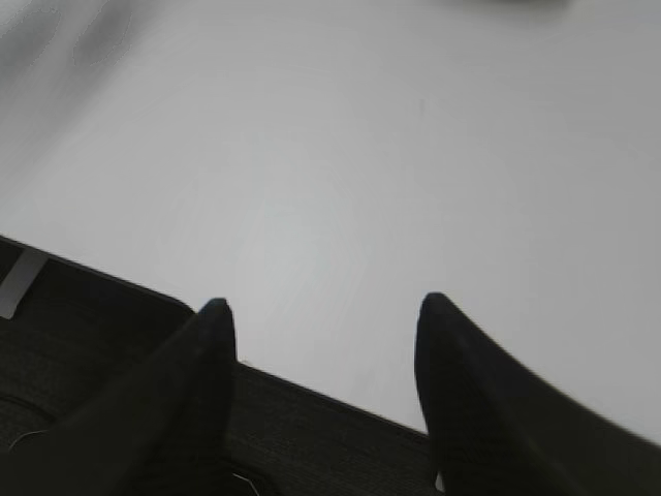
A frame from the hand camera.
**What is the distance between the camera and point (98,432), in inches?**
Around 3 in.

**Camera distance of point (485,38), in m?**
Point (485,38) sits about 0.43 m away.

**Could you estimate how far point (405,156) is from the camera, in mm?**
I'd say 379 mm.

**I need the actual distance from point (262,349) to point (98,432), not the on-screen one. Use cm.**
Straight line: 25 cm.

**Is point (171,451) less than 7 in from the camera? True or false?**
true

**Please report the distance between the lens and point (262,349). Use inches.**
That's 13 in.

